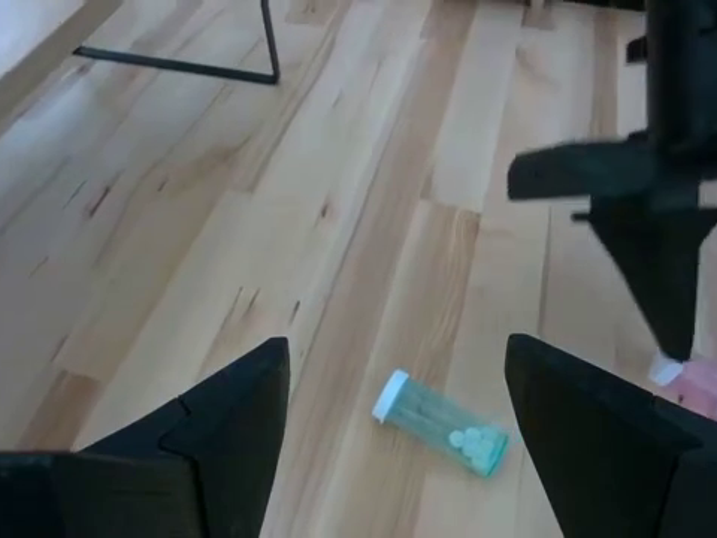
- Pick the nearer of the point at (707,82) and the point at (156,39).
- the point at (707,82)
- Estimate depth: the point at (680,108).
- 20.2 cm
- Can you estimate how far the point at (707,82) is from the point at (221,112)?
- 32.5 cm
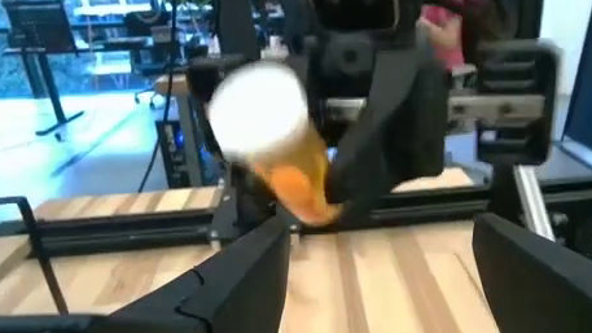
- Pick the nearer of the point at (574,119) and the point at (517,217).
- the point at (517,217)
- Estimate depth: the point at (175,227).
- 63.1 cm
- Can you estimate how far the point at (584,185) is from the point at (583,195)?
- 3.4 cm
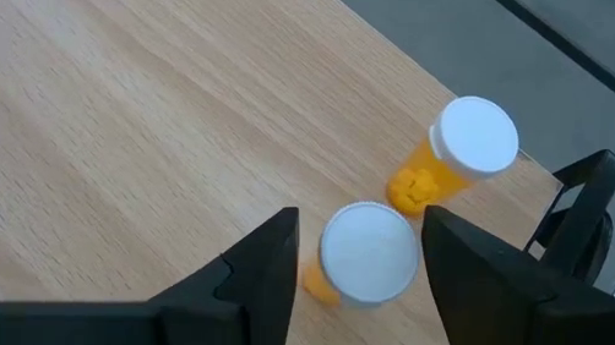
- Pick the nearer of the point at (195,110) and the point at (354,319).
- the point at (354,319)
- Estimate depth: the point at (556,111).
- 144.2 cm
- Can you estimate how far the point at (549,100) is from the point at (354,319)?
- 162.5 cm
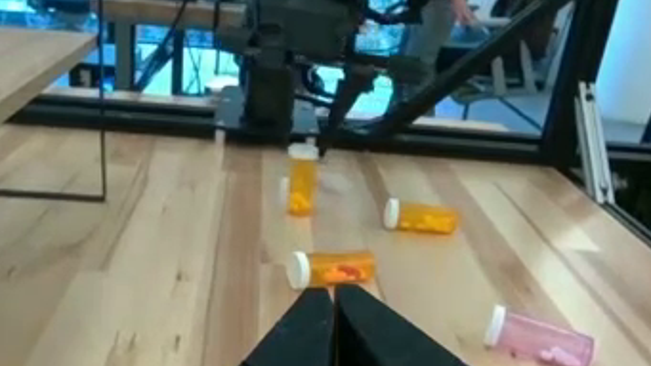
- Pick the nearer of the point at (117,305) and the point at (543,37).
- the point at (117,305)
- Estimate depth: the point at (262,96).
- 73.8 cm
- Can you estimate how far the point at (117,305) is from the point at (436,305)?
- 22.7 cm
